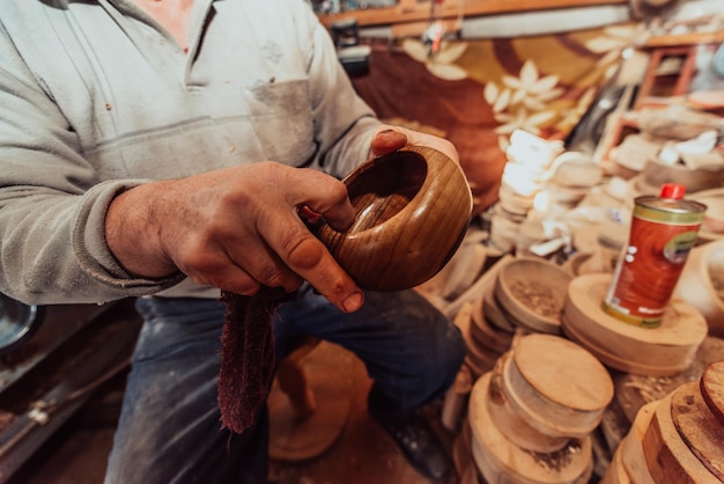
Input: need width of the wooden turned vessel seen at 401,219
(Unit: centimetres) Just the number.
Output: 11.2
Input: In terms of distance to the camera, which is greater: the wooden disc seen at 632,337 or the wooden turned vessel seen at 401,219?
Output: wooden disc
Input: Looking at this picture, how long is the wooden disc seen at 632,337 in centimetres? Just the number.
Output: 15.9
